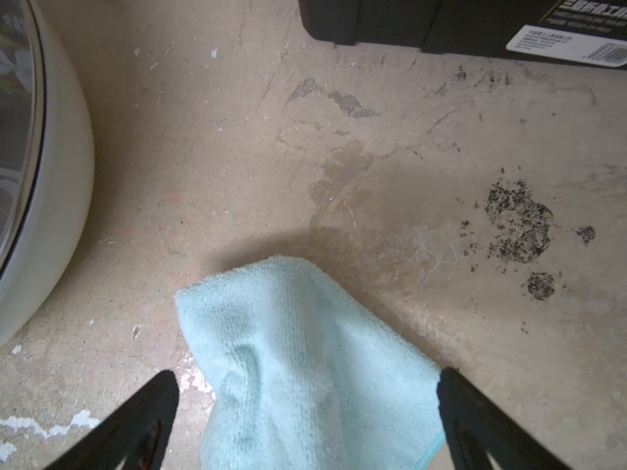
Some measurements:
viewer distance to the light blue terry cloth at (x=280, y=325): 15.2 centimeters
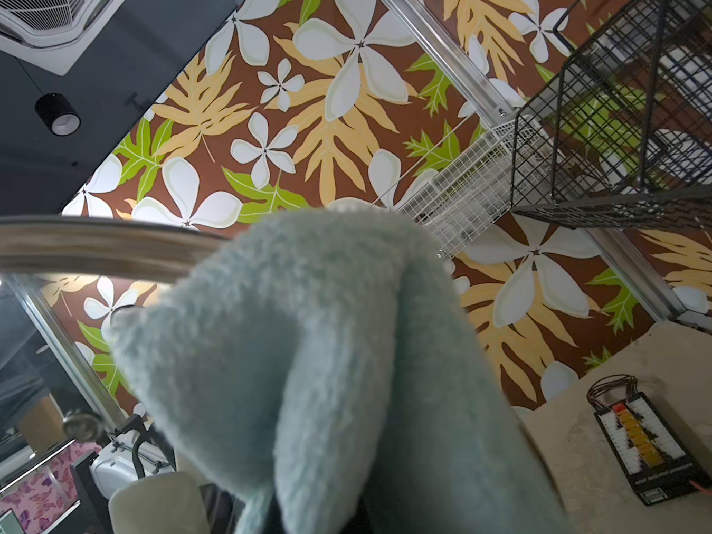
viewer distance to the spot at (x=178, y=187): 76.1 centimeters
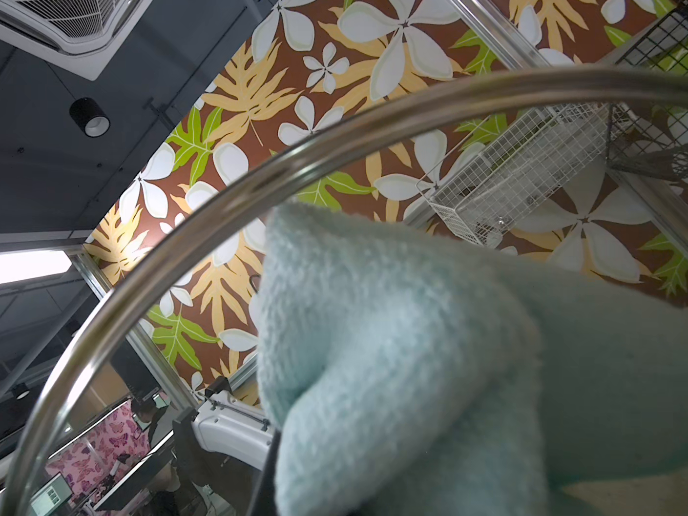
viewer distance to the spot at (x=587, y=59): 60.4 centimeters
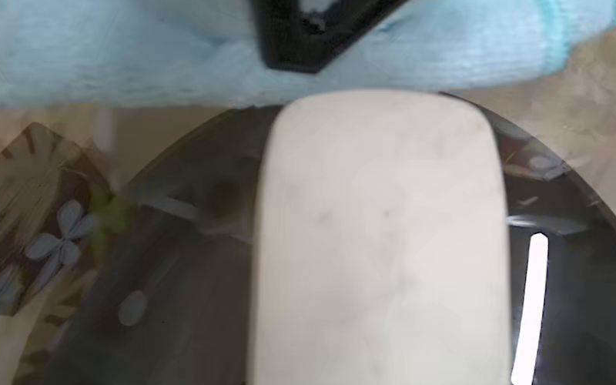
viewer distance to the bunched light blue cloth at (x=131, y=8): 11.1 centimeters
